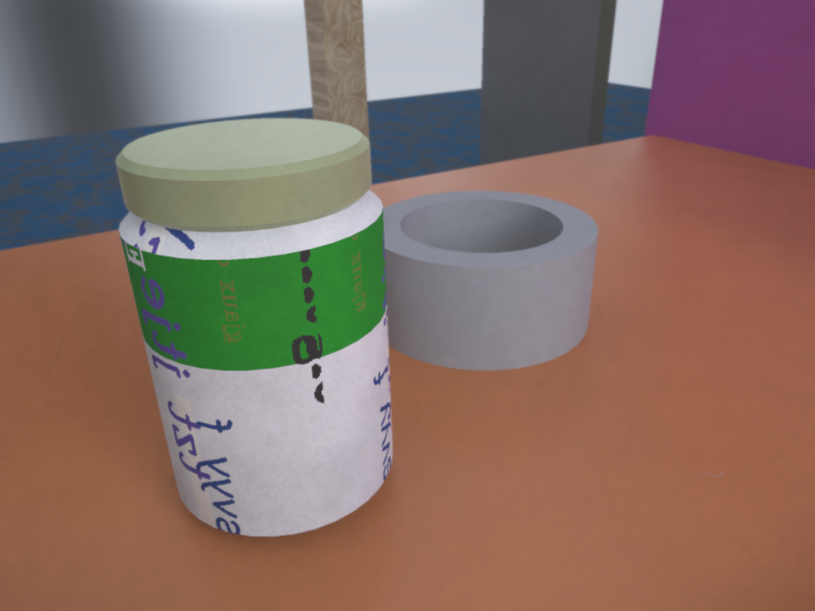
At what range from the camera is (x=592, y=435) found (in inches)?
9.49

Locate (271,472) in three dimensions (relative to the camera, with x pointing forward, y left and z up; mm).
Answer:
(182, 38, -46)

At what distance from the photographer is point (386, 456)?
0.212 meters

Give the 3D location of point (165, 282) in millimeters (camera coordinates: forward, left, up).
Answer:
(160, 59, 6)

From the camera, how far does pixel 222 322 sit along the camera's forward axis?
16.1cm

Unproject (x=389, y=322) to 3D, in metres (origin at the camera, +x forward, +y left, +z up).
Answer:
(0.298, 0.008, -0.007)

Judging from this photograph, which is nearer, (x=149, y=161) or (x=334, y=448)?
(x=149, y=161)

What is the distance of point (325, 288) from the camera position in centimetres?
16.6

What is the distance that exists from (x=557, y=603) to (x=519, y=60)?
2514mm

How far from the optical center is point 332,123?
0.195 m

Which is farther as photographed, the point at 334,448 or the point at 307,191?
the point at 334,448

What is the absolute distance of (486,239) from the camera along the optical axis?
352 millimetres

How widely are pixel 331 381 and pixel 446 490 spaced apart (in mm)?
66

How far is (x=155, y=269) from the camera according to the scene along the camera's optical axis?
0.161 meters

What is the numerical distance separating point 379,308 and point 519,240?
17.4 centimetres

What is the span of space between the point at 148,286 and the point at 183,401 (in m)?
0.033

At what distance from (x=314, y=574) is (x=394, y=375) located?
0.349 ft

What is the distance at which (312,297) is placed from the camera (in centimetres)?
16.4

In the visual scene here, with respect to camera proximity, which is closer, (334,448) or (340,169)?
(340,169)

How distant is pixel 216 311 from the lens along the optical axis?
6.30 inches

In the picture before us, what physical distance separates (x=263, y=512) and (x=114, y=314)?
0.639 ft
